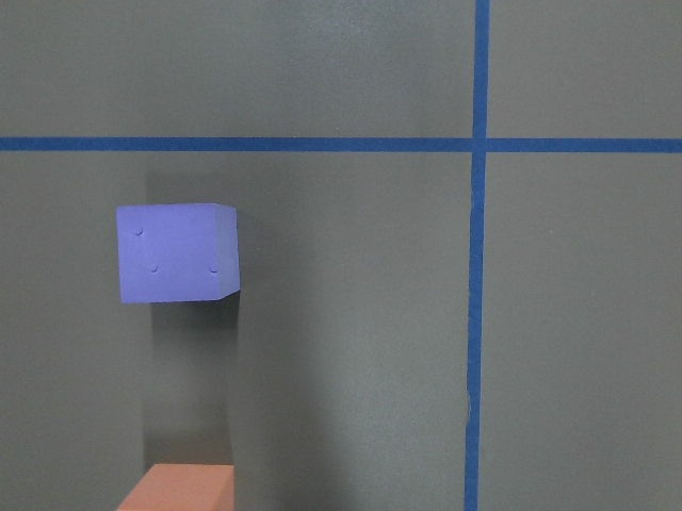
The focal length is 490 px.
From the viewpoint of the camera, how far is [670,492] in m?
0.367

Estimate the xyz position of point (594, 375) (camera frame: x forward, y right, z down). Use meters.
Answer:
(0.363, 0.187, 0.090)

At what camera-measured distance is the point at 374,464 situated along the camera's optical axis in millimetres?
369

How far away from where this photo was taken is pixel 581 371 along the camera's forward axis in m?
0.363

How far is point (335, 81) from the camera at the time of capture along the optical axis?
1.165 ft

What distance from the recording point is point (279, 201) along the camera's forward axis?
360mm

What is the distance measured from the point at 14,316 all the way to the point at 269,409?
0.667 feet

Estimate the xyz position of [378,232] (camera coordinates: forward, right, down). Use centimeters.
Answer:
(36.0, 2.8, -1.5)

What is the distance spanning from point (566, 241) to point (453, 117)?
0.400ft

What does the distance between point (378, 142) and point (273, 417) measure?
0.719 ft

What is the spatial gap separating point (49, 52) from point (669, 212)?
1.531 feet

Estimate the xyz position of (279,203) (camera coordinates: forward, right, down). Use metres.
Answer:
(0.360, -0.045, -0.037)

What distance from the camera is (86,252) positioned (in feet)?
1.196

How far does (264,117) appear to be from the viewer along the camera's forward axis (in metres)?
0.357

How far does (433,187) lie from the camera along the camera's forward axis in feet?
1.174

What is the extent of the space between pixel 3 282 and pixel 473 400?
0.362 m

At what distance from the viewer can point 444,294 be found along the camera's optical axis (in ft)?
1.187

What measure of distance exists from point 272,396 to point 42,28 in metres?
0.319
